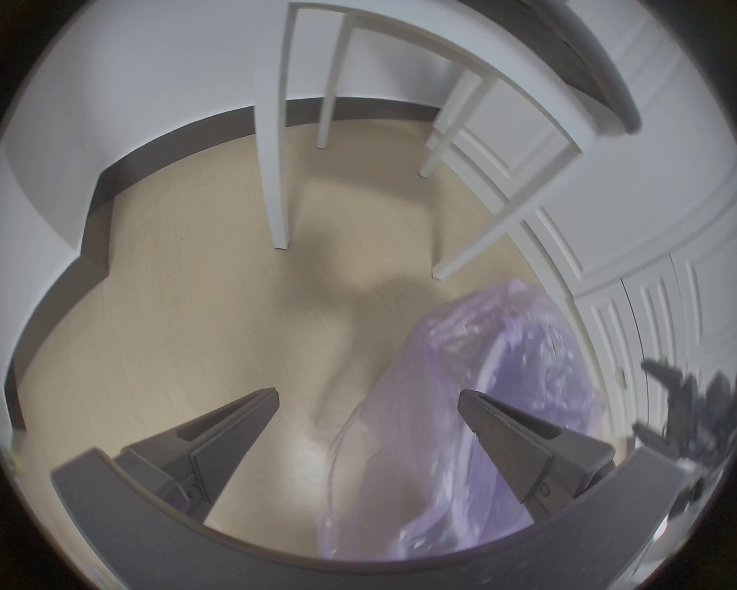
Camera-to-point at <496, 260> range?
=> The distance between the lens and the point at <496, 260> is 52.4 cm.
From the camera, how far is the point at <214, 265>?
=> The point at <214, 265> lies at roughly 30.1 cm from the camera.
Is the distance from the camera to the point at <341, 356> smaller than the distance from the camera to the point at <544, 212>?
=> Yes.
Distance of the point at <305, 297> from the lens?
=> The scene depth at the point at <305, 297> is 33.0 cm.
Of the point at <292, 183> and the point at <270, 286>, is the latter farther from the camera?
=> No.
